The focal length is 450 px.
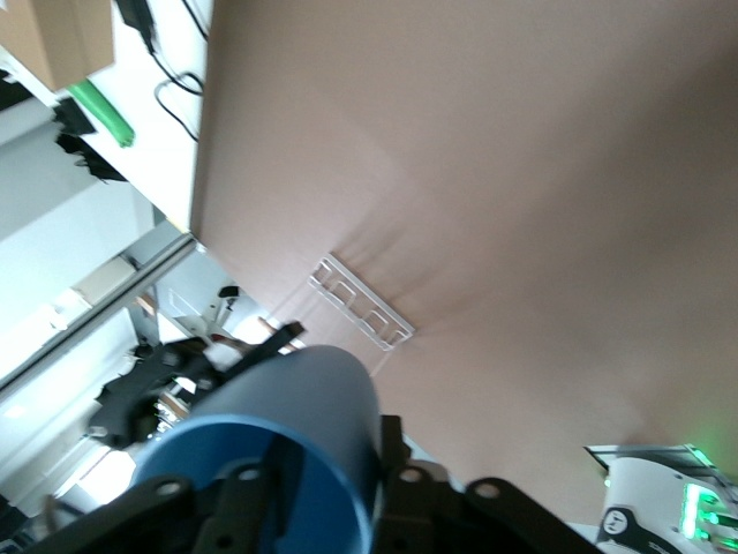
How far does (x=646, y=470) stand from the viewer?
71.6 cm

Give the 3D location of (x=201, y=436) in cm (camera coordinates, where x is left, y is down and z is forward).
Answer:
(6.2, 5.7, 16.1)

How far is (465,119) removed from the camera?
1.680ft

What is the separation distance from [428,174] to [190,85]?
1.583 feet

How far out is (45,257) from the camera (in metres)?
2.613

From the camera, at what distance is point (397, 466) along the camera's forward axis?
0.399ft

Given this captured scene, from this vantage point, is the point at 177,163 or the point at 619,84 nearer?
the point at 619,84

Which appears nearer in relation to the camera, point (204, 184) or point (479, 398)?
point (479, 398)

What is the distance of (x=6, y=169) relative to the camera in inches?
88.98

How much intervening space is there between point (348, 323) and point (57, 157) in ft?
7.404

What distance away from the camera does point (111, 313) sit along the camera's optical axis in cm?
111.5

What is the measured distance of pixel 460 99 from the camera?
0.498 m

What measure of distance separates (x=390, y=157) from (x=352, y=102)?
89 mm

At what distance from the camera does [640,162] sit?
0.432 meters

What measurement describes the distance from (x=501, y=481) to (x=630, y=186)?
0.438 metres

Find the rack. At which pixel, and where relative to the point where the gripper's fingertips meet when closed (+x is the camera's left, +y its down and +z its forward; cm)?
(361, 304), offset (1.1, -0.6, 78.2)

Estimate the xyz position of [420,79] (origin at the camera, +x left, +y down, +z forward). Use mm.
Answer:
(-56, -229, 510)

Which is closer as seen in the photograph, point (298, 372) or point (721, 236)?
point (298, 372)
